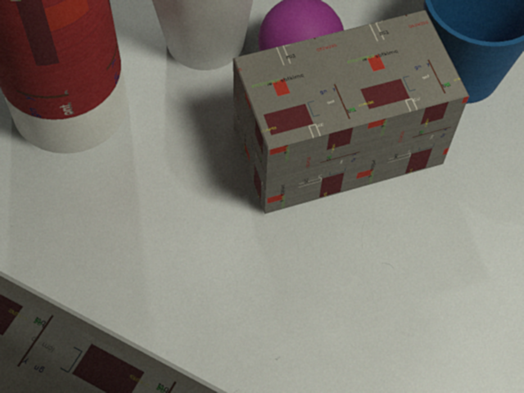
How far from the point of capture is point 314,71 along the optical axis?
0.54 m

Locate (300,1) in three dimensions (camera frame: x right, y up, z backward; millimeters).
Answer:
(25, 124, -593)

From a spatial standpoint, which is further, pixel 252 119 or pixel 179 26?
pixel 179 26

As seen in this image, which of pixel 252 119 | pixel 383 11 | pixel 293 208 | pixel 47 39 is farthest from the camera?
pixel 383 11

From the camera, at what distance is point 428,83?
53.6cm

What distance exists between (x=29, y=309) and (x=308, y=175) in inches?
40.01

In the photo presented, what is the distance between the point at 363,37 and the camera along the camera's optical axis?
0.55 meters

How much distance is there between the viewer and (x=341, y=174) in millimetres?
569

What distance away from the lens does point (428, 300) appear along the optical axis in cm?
55.8

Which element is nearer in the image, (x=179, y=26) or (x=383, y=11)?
(x=179, y=26)

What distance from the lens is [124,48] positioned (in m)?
0.64

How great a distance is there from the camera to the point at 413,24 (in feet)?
1.82

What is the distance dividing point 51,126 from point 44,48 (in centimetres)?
7.8

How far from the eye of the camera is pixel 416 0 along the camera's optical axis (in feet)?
2.18

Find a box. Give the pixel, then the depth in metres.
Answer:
(345, 110), 0.526 metres

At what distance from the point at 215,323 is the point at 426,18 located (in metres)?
0.22

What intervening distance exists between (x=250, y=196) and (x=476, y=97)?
0.17 metres

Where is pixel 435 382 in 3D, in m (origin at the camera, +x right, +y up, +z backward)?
(0.099, -0.106, -0.535)
